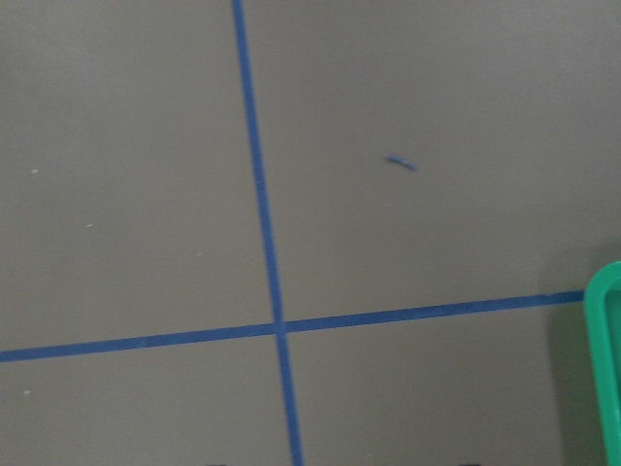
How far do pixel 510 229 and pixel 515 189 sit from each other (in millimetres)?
35

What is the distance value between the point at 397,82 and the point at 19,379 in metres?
0.430

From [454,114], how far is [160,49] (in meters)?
0.275

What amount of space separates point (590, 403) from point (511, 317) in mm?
96

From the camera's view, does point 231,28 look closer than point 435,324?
No

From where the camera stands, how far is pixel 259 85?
410 millimetres

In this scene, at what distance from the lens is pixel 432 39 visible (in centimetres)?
40.7

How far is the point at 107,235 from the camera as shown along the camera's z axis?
40.6 cm

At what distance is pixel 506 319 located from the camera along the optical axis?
38.7 cm

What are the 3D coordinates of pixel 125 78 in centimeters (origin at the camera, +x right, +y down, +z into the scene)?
(-17.1, -14.5, 41.6)

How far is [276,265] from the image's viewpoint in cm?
39.8

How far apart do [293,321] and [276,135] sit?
0.167 meters

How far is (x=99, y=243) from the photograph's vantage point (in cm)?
40.6

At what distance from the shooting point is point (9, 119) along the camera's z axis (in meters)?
0.418

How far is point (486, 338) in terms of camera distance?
0.386 m

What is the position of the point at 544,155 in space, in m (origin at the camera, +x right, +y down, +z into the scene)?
(0.206, -0.070, 0.395)

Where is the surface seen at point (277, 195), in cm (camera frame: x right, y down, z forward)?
(-3.0, -3.5, 40.2)

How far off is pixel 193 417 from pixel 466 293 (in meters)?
0.260

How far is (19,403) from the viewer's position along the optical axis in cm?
39.9
